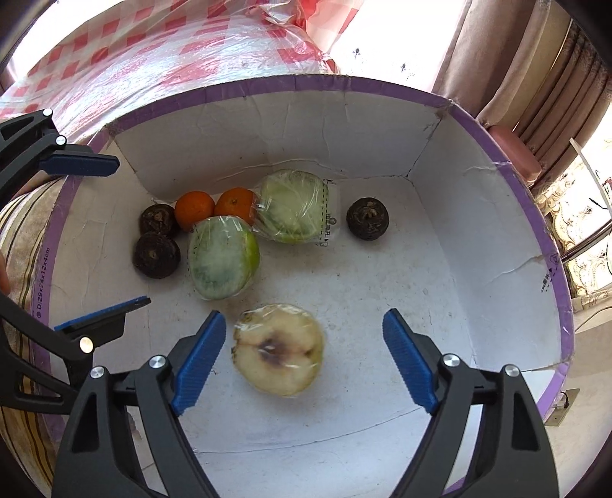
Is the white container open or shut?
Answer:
The white container is open at the top.
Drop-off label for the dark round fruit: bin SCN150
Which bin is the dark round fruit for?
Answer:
Bin SCN150
If I'm looking through this camera, how far away is the wrapped half pear seen at <279, 349>?
Answer:
14.1 cm
Determine whether the spot at pixel <183, 108> is located at a distance greater than 8 cm from the camera. Write 1 for yes and 0 for no.
Answer:
1
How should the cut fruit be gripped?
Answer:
Gently, by its sides, without squashing it.
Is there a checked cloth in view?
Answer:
Yes, a red and white one.
Let me know how far beyond the spot at pixel <482, 170> the box seen at <382, 126> sits along the viewing direction.
Answer:
3.4 cm
